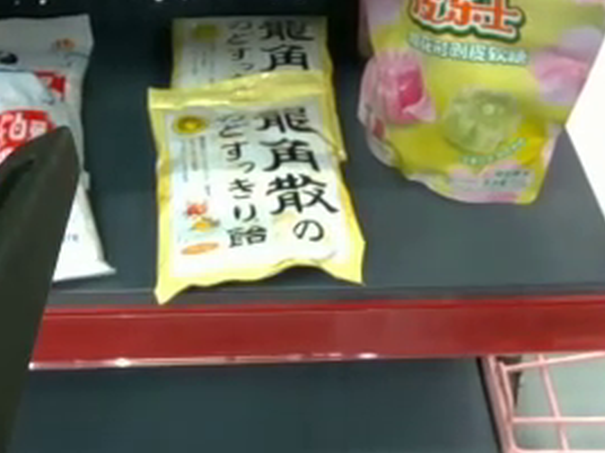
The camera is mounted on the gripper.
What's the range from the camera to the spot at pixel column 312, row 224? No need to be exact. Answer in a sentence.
The distance between the camera and the spot at pixel column 312, row 224 comes out to 459 mm.
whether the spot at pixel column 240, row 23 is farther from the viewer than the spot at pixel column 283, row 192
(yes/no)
Yes.
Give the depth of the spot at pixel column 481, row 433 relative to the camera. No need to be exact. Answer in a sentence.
The depth of the spot at pixel column 481, row 433 is 793 mm.
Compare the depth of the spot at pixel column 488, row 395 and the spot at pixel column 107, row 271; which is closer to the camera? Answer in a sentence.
Between the spot at pixel column 488, row 395 and the spot at pixel column 107, row 271, the one closer to the camera is the spot at pixel column 107, row 271.
